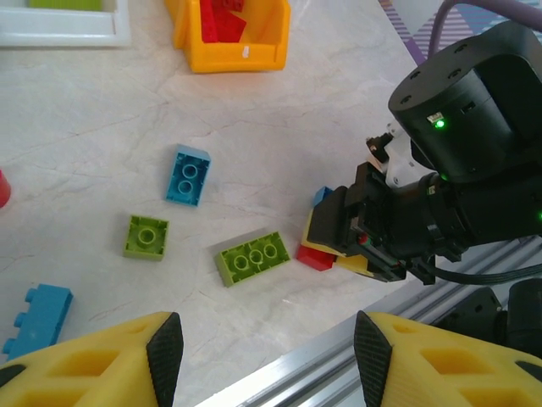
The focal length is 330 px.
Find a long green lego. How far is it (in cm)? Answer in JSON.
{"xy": [251, 257], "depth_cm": 31.5}
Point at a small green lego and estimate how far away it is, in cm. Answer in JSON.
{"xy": [146, 236], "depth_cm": 27.8}
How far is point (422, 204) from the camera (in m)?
0.231
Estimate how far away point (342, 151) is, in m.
0.436
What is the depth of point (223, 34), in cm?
39.1
